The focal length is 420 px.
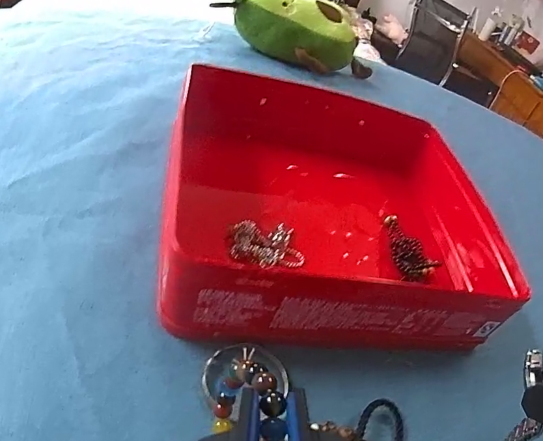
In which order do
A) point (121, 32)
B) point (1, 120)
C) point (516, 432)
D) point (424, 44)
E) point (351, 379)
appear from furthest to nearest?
point (424, 44) → point (121, 32) → point (1, 120) → point (351, 379) → point (516, 432)

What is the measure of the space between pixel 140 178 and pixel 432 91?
24.25 inches

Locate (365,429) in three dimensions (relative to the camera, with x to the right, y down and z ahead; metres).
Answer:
(0.056, 0.122, 0.222)

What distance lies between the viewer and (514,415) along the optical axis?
26.0cm

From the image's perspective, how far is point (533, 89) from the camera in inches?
76.67

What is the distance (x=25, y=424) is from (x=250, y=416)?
0.475ft

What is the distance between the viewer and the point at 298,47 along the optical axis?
55.1cm

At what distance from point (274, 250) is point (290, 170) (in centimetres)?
11.2

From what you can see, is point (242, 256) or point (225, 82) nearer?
point (242, 256)

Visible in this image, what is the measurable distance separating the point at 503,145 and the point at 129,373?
714 mm

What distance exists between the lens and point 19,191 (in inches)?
10.76

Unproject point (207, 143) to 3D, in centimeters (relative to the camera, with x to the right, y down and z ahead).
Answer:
(-5.8, -7.2, 38.0)

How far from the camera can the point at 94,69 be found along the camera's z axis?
431mm

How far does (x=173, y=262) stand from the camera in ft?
0.643

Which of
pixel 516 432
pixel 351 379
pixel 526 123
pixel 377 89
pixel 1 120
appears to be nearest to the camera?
pixel 516 432

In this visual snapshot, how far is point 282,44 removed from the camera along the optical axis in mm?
550

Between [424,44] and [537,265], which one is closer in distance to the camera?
[537,265]

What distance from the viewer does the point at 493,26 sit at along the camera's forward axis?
2.434 m

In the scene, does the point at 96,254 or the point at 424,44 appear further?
the point at 424,44

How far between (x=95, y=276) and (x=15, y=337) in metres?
0.063

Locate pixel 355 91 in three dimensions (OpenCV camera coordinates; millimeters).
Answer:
(118, -188, 578)

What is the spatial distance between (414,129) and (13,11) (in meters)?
0.645

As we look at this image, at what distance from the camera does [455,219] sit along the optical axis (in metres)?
0.361
